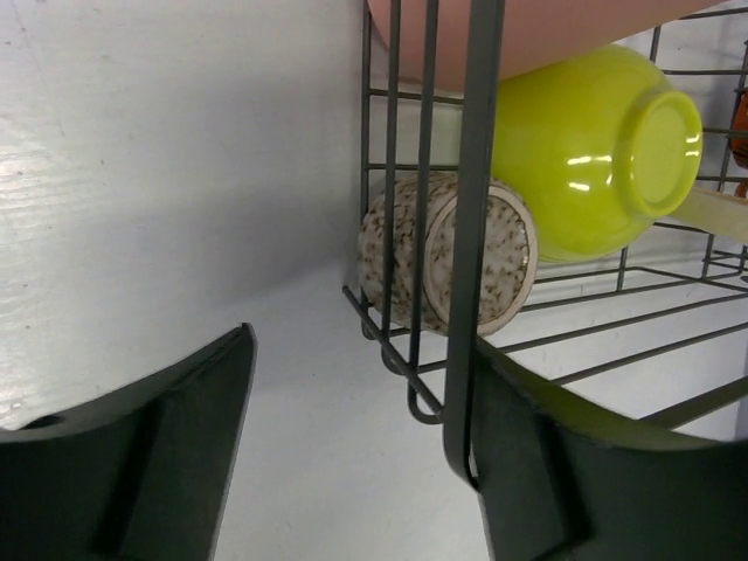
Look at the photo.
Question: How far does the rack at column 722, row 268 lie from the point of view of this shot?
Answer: approximately 409 mm

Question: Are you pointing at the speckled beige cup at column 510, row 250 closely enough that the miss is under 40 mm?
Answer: nope

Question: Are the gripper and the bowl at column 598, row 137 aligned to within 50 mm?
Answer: nope

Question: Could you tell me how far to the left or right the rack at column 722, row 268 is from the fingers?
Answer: 320 mm right

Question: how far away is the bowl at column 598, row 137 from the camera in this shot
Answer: approximately 188 mm

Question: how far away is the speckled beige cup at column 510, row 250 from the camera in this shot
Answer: approximately 185 mm

